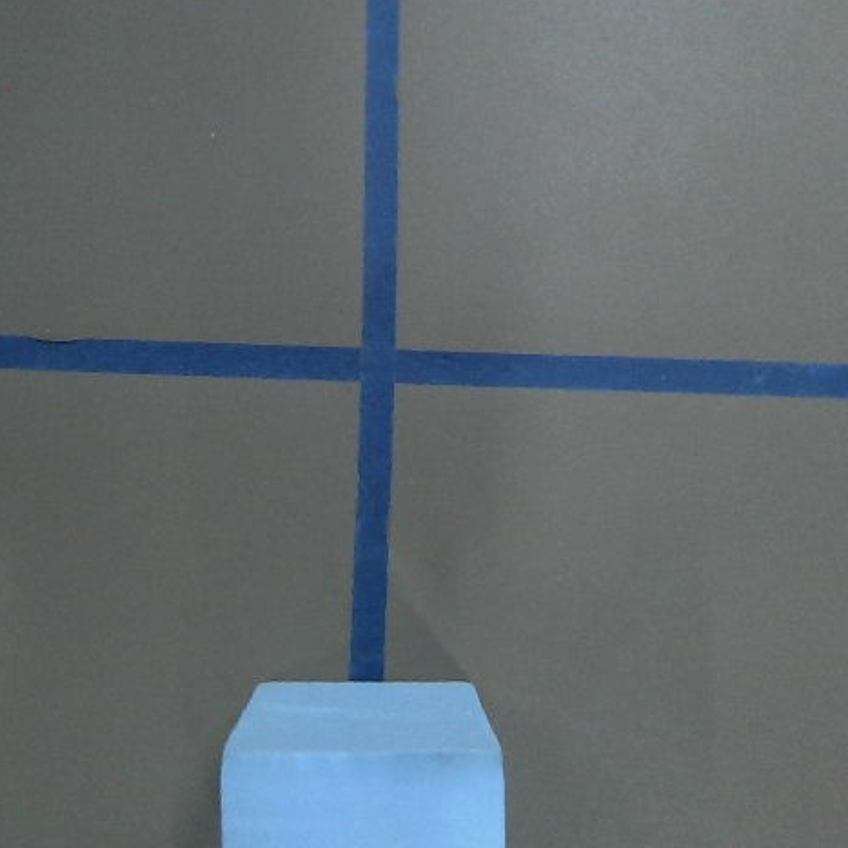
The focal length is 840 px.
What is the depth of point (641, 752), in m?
0.231
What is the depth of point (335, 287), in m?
0.244
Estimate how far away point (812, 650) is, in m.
0.232
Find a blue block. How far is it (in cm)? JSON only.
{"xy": [351, 765], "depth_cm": 17.4}
